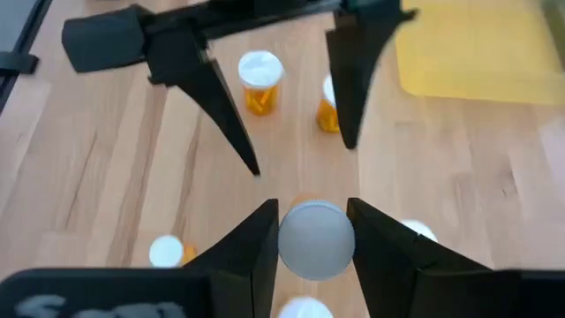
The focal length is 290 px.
[request] Depth-wise, which is further back, the medicine bottle at column 315, row 240 or the spot at column 134, row 226?
[reply] The spot at column 134, row 226.
[request] Depth-wise, which is further back, the spot at column 413, row 175 or the spot at column 232, row 19?
[reply] The spot at column 413, row 175.
[request] Depth-wise, which is further back, the spot at column 330, row 148 or the spot at column 124, row 43?
[reply] The spot at column 330, row 148.
